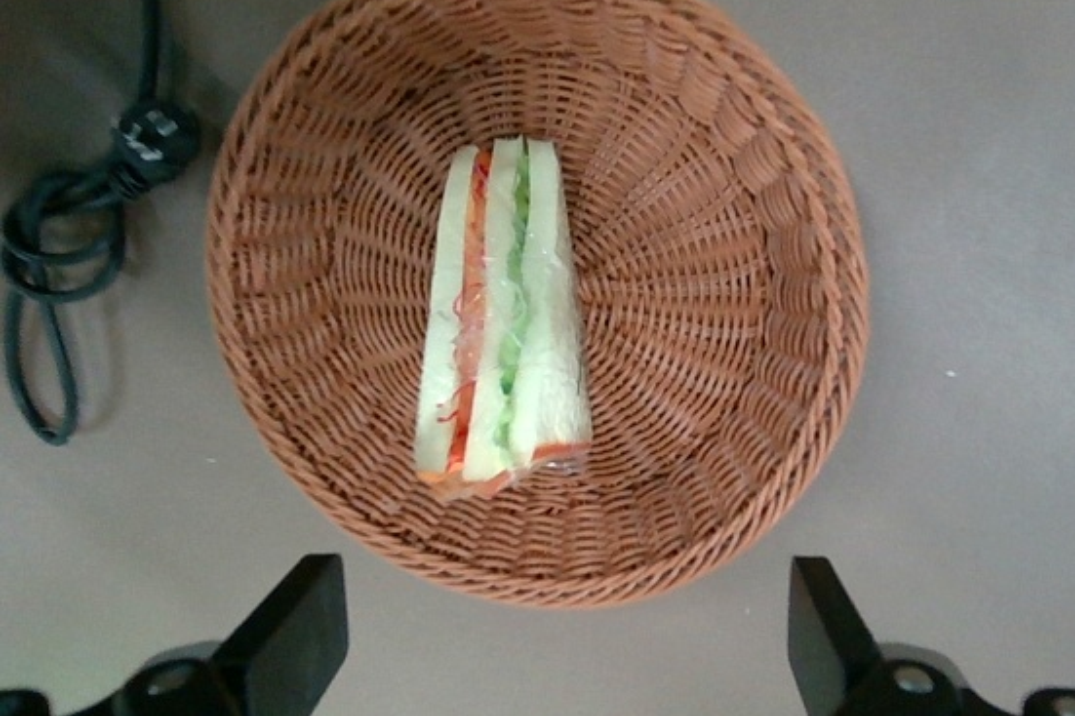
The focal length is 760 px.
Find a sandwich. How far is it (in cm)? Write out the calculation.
Position in the image: (504, 315)
Edge pixels: (428, 318), (580, 318)
Size in pixels = 580 − 428 = 152 px
True size ≈ 6.3 cm
Distance = focal length × true size ÷ size in pixels = 760 × 6.3 ÷ 152 = 31.5 cm
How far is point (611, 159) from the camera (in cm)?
34.0
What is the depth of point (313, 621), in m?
0.133
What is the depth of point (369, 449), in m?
0.386
